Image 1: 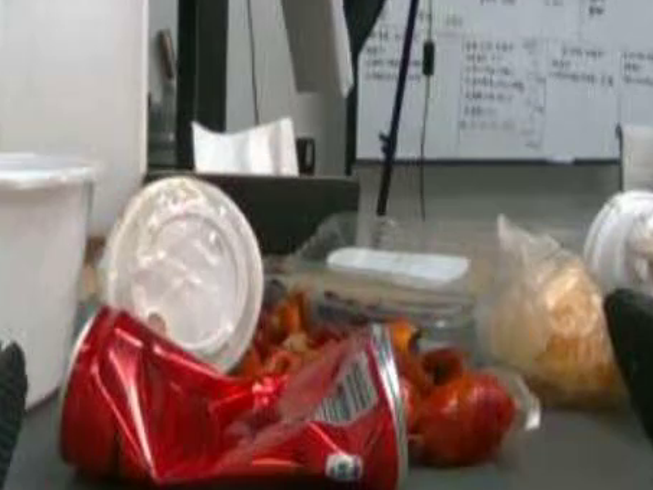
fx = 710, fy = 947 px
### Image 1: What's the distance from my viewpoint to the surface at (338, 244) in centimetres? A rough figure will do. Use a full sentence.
The range from the camera to the surface at (338, 244) is 64 cm.

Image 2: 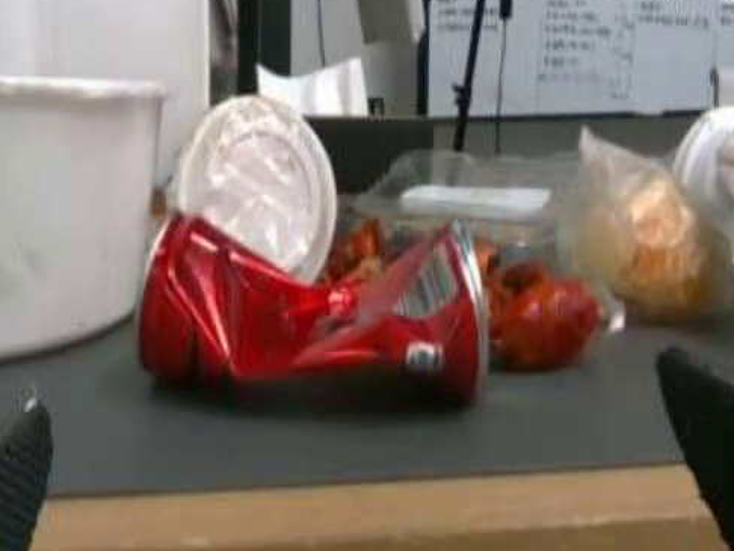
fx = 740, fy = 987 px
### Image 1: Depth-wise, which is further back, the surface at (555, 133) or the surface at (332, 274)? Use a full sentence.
When the surface at (555, 133) and the surface at (332, 274) are compared by camera distance, the farther is the surface at (555, 133).

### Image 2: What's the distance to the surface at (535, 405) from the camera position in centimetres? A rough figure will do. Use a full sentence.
Measured from the camera, the surface at (535, 405) is 29 cm away.

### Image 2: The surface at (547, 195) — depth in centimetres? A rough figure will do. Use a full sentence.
Measured from the camera, the surface at (547, 195) is 58 cm away.

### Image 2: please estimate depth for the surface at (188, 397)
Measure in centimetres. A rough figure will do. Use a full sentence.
From the lens, the surface at (188, 397) is about 28 cm away.

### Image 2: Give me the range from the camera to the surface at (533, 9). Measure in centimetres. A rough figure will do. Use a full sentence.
The distance from the camera to the surface at (533, 9) is 275 cm.

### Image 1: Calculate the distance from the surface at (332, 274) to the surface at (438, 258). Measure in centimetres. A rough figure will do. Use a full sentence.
The segment joining the surface at (332, 274) and the surface at (438, 258) has a length of 9 cm.

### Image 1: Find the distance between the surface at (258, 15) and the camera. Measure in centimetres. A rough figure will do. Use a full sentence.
The surface at (258, 15) has a depth from the camera of 264 cm.

